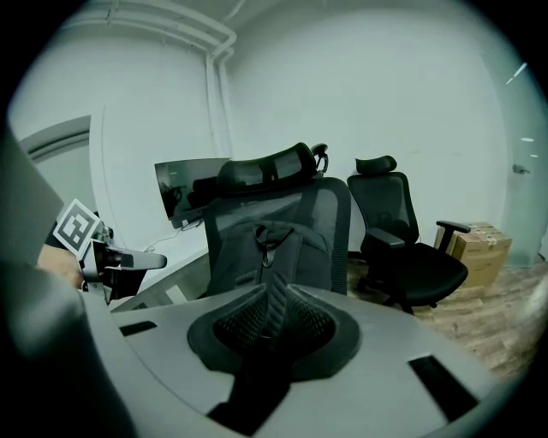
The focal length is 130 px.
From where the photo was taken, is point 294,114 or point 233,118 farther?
point 233,118

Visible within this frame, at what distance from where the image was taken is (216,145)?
1.257 m

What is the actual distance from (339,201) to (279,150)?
112.8cm

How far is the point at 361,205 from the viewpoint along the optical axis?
36.95 inches

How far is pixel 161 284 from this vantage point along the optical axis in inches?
12.84

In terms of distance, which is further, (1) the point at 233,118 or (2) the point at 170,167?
(1) the point at 233,118

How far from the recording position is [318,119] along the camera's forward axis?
1040 millimetres

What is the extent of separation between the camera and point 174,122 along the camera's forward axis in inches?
34.11

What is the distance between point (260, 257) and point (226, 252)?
0.111 metres

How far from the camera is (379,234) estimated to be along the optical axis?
52.8 centimetres

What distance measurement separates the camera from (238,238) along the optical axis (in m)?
0.357

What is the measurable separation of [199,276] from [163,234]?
2.197ft

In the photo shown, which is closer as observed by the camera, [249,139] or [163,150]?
[163,150]

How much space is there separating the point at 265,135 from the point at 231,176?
42.57 inches

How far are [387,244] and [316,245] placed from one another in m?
0.400

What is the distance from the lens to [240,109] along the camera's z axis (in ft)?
4.149

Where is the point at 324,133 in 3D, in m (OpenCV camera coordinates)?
(0.473, -0.826, 1.067)

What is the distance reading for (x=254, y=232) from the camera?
0.348 m

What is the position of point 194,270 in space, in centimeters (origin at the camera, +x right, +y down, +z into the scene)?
(-32.2, 20.4, 44.7)

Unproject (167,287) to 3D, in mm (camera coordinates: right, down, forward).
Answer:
(-387, 241, 351)

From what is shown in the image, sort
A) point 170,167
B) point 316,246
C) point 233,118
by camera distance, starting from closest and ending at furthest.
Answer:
point 316,246
point 170,167
point 233,118

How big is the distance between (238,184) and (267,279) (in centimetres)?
38.6

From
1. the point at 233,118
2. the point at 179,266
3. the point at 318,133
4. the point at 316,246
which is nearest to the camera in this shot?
the point at 316,246
